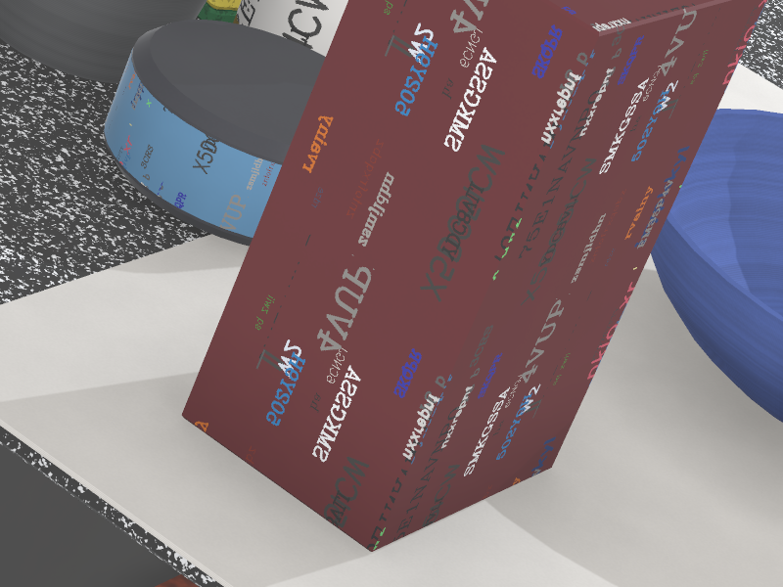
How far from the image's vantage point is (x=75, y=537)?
2167 mm

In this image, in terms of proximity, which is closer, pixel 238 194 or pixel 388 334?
pixel 388 334

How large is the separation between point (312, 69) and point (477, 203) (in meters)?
0.21

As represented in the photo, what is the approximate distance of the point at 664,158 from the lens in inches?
36.37

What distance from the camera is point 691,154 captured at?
36.96 inches

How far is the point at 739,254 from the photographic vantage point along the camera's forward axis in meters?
1.13

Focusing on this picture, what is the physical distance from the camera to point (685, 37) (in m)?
0.89

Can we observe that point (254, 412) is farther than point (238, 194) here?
No

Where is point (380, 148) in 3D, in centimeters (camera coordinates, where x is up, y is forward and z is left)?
(3.6, 88.4, 0.3)

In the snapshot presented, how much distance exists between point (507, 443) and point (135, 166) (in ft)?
0.52

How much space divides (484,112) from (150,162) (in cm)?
19.1

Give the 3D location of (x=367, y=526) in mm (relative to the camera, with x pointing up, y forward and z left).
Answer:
(-60, 909, 6)

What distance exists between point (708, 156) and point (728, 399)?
96mm

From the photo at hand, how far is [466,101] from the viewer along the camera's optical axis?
2.846 feet

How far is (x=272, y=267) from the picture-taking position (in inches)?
35.78

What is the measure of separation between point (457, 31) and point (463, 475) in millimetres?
131

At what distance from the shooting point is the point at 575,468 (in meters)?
0.99

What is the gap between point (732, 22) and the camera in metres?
0.91

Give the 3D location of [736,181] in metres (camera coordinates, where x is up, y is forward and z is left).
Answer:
(0.036, 1.137, -0.111)

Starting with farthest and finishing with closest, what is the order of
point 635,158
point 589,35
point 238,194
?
point 238,194 → point 635,158 → point 589,35

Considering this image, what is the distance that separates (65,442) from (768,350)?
0.730 ft

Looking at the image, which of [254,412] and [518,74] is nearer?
[518,74]

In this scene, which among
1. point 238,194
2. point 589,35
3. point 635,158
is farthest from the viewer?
point 238,194
